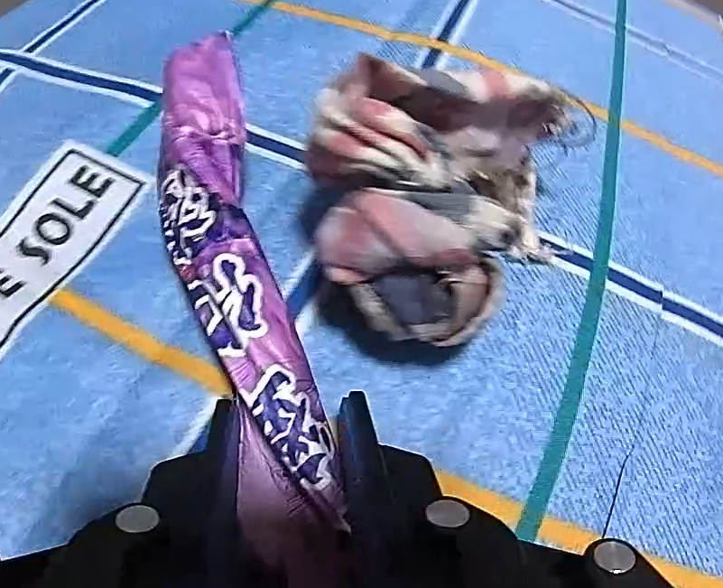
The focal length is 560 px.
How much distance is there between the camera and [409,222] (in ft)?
0.370

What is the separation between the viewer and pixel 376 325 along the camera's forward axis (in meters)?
0.127

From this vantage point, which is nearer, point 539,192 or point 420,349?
point 420,349

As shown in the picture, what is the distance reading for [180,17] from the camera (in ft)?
0.687

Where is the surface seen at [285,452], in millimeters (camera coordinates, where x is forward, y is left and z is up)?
(112, 15, -33)

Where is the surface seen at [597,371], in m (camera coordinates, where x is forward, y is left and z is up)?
(0.145, -0.066, -0.022)

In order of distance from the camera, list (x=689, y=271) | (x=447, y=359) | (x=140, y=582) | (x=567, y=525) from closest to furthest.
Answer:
(x=140, y=582)
(x=567, y=525)
(x=447, y=359)
(x=689, y=271)

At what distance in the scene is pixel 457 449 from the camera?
130mm

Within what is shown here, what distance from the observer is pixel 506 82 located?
141 millimetres

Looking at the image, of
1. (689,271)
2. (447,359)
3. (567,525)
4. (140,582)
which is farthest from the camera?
(689,271)

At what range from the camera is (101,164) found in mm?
163

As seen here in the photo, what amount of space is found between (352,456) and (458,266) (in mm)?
44

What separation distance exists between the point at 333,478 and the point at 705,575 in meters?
0.104

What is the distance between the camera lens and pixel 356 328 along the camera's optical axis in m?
0.145

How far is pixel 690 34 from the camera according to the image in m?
0.254

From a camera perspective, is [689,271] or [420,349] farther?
[689,271]

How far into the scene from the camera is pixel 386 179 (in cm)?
11.6

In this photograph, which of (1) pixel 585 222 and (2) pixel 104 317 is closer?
(2) pixel 104 317

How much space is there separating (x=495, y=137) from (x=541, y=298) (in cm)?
4.7

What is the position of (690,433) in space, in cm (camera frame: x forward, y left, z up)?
(13.6, -9.5, -4.0)

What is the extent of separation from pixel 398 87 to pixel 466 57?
0.349 feet

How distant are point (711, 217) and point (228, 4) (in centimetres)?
21.8

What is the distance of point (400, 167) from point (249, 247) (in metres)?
0.040
